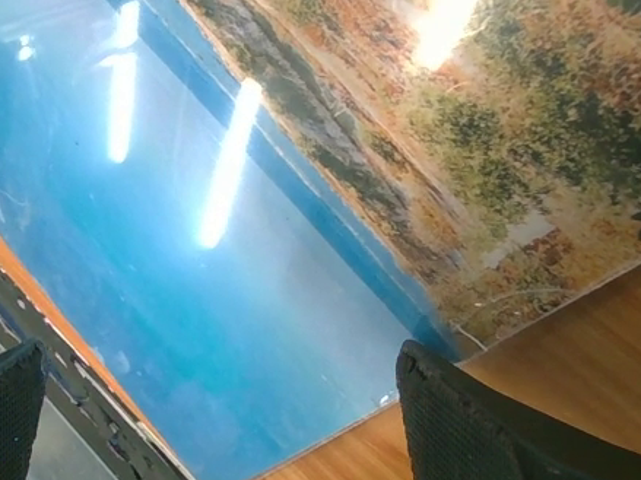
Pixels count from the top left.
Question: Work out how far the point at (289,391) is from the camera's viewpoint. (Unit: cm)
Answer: 20.8 cm

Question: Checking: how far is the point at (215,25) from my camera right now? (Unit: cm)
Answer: 14.6 cm

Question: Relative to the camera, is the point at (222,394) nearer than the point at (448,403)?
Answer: no

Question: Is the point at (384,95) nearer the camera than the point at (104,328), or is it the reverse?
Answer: the point at (384,95)

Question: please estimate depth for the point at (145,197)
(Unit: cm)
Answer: 20.6 cm

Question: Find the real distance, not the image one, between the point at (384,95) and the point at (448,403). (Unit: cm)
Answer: 6.0 cm

